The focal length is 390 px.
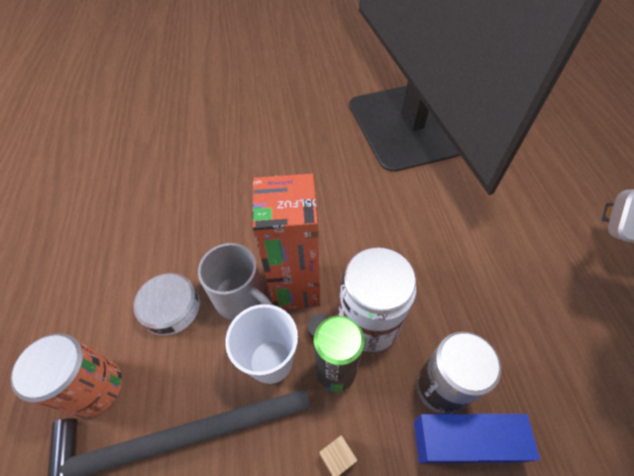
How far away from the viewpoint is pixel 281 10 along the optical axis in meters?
1.045

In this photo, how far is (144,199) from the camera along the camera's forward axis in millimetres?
693

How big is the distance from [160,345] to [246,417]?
16.7 cm

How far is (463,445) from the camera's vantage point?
432 millimetres

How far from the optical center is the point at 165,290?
55.6 cm

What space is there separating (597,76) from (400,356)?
79.7 centimetres

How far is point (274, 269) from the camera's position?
47.2cm

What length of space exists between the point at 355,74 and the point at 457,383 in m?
0.712

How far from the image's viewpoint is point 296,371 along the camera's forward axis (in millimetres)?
525

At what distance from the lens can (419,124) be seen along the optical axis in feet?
2.475

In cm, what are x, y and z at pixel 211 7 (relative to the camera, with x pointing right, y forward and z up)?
(-28.6, 106.0, 62.5)

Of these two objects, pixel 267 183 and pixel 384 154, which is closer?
pixel 267 183

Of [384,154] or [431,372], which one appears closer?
[431,372]

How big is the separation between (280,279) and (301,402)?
0.153 meters

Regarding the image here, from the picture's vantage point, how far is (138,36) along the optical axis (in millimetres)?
988

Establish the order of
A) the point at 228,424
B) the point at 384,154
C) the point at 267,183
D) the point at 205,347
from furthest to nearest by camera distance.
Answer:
the point at 384,154
the point at 205,347
the point at 228,424
the point at 267,183

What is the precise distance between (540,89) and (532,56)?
0.121ft

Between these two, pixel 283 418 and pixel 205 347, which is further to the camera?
pixel 205 347

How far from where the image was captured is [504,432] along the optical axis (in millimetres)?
438

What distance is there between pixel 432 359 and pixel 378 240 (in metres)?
0.243

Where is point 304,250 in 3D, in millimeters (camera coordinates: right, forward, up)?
(-14, 442, -14)

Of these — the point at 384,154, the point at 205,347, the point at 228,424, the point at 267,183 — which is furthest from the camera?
the point at 384,154

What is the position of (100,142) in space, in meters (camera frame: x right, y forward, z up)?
(-0.430, 0.777, 0.190)
